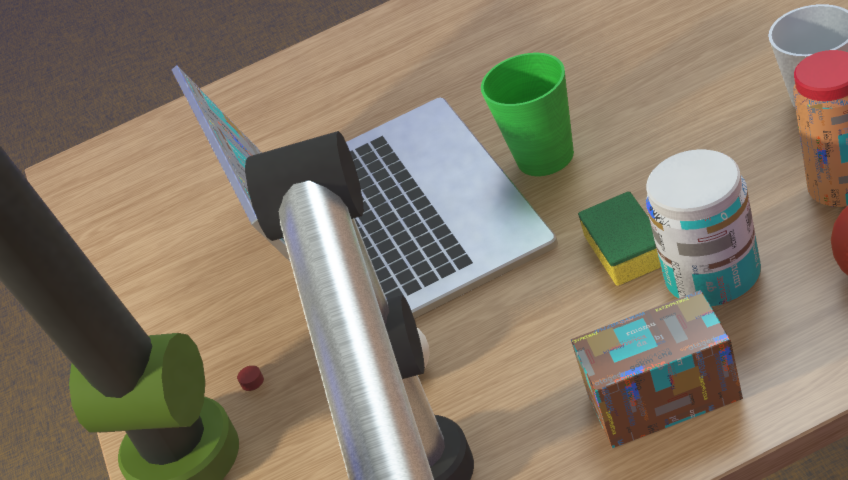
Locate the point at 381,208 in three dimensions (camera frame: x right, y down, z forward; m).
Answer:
(-0.045, -0.033, 1.546)

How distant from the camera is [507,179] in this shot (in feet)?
5.00

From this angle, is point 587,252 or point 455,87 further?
point 455,87

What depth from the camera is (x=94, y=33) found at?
344.5 centimetres

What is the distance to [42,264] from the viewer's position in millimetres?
1128

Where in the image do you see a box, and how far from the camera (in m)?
(658, 368), 1.190 m

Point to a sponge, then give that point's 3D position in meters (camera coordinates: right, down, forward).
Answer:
(621, 237), at (0.187, -0.002, 1.380)

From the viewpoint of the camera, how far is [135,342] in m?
1.24

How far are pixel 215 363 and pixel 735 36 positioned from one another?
67.4cm

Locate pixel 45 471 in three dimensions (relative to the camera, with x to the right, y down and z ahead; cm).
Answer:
(-62.0, 37.9, 238.6)

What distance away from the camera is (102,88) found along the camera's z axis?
3.25 meters

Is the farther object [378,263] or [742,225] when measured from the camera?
[378,263]

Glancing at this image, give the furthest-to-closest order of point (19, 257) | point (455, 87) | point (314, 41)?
1. point (314, 41)
2. point (455, 87)
3. point (19, 257)

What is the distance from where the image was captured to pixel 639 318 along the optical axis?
1235mm

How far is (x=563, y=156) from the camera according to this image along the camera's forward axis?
152.1cm

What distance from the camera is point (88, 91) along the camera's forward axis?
3.25m

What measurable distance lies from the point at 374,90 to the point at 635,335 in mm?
624

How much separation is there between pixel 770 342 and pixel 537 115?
345mm

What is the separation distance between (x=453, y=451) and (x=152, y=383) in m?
0.26
